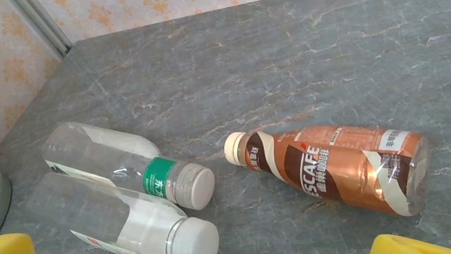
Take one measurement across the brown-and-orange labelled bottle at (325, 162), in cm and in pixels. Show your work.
Actual size ≈ 5.4 cm
Endpoints: (321, 197), (330, 126)
Size in pixels = √((330 - 321)² + (197 - 126)²) = 72 px
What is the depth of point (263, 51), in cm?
44.7
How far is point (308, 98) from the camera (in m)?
0.36
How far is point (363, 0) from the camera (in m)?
0.43
